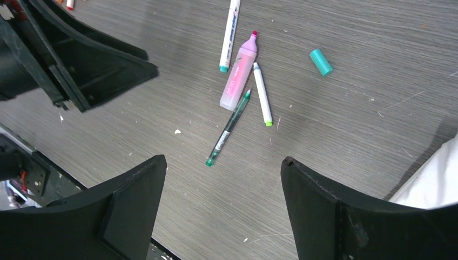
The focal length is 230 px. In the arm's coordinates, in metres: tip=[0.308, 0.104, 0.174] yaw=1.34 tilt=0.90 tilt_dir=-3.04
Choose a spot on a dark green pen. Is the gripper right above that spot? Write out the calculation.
Dark green pen: at (241, 106)
Going straight down, the gripper lands at: (271, 142)
Offset right in the picture ≈ -0.040 m
Offset up in the picture ≈ 0.046 m
Picture right, in the arm's axes = (cos(yaw), sin(yaw)) = (cos(1.34), sin(1.34)) = (0.229, 0.973)
Picture up, in the arm's axes = (-sin(yaw), cos(yaw)) = (-0.973, 0.229)
Move = offset right × picture right + offset up × picture up = -0.040 × (0.229, 0.973) + 0.046 × (-0.973, 0.229) = (-0.054, -0.028) m
Goal = tip + move = (0.308, 0.104) + (-0.054, -0.028) = (0.254, 0.076) m
Length of the move = √((-0.054)² + (-0.028)²) = 0.061 m
Lined up (within 0.02 m)? 0.061 ≥ 0.02, so no
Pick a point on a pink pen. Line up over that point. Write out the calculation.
Pink pen: at (245, 58)
Going straight down, the gripper lands at: (271, 142)
Offset right in the picture ≈ -0.030 m
Offset up in the picture ≈ 0.105 m
Picture right, in the arm's axes = (cos(yaw), sin(yaw)) = (cos(1.34), sin(1.34)) = (0.229, 0.973)
Picture up, in the arm's axes = (-sin(yaw), cos(yaw)) = (-0.973, 0.229)
Move = offset right × picture right + offset up × picture up = -0.030 × (0.229, 0.973) + 0.105 × (-0.973, 0.229) = (-0.109, -0.005) m
Goal = tip + move = (0.308, 0.104) + (-0.109, -0.005) = (0.199, 0.099) m
Length of the move = √((-0.109)² + (-0.005)²) = 0.109 m
Lined up before moving (within 0.02 m)? 0.109 ≥ 0.02, so no
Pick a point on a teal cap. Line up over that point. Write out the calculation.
Teal cap: at (317, 56)
Going straight down, the gripper lands at: (271, 142)
Offset right in the picture ≈ 0.054 m
Offset up in the picture ≈ 0.100 m
Picture right, in the arm's axes = (cos(yaw), sin(yaw)) = (cos(1.34), sin(1.34)) = (0.229, 0.973)
Picture up, in the arm's axes = (-sin(yaw), cos(yaw)) = (-0.973, 0.229)
Move = offset right × picture right + offset up × picture up = 0.054 × (0.229, 0.973) + 0.100 × (-0.973, 0.229) = (-0.085, 0.075) m
Goal = tip + move = (0.308, 0.104) + (-0.085, 0.075) = (0.223, 0.179) m
Length of the move = √((-0.085)² + 0.075²) = 0.113 m
Lined up before moving (within 0.02 m)? 0.113 ≥ 0.02, so no
